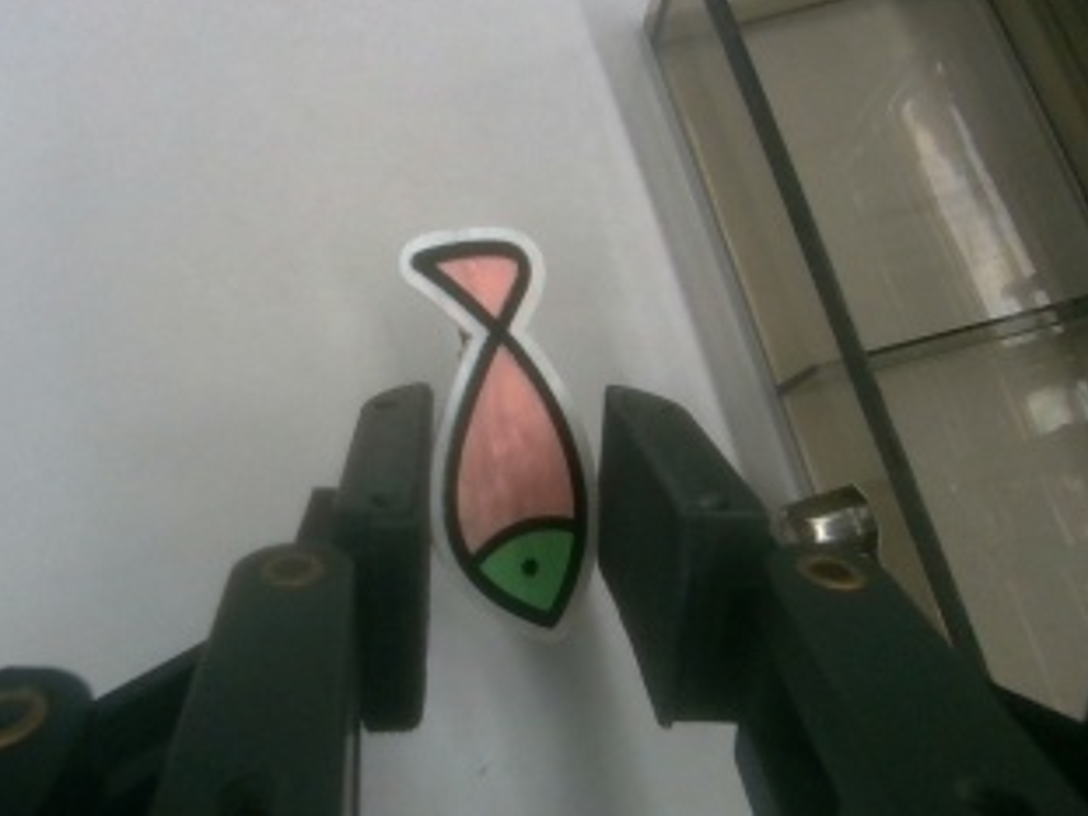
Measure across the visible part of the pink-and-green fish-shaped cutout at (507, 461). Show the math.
Physical size ≈ 4.7 cm
Endpoints: (481, 228), (526, 624)
Size in the image = sqrt((526 - 481)^2 + (624 - 228)^2) = 399 px
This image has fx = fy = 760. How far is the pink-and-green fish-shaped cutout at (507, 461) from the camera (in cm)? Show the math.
Depth = focal length * physical size / size in the image = 760 * 4.7 / 399 = 9.0 cm
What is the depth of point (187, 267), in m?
0.144
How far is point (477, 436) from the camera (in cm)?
8.8
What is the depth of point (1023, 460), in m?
0.131
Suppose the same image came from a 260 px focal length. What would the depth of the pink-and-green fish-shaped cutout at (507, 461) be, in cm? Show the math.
Depth = focal length * physical size / size in the image = 260 * 4.7 / 399 = 3.1 cm
